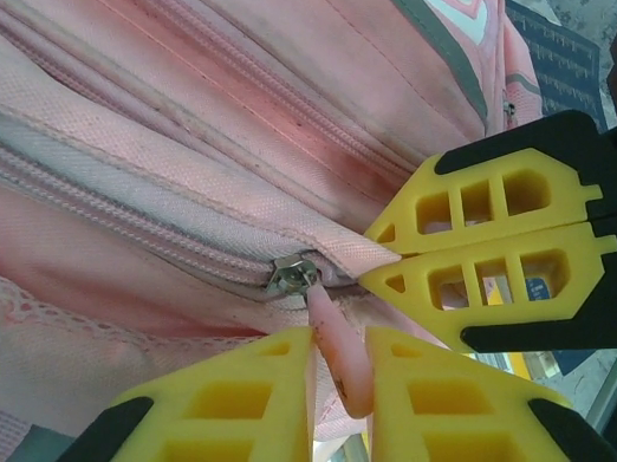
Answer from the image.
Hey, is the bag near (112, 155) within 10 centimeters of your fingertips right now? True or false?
True.

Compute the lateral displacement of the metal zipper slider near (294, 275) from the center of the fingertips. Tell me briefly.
Estimate: 1.1 centimeters left.

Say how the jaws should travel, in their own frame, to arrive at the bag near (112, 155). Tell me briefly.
Go 4.6 centimeters left, 3.5 centimeters up and 1.8 centimeters forward.

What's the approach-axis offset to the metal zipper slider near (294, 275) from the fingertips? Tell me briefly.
2.0 centimeters or so.

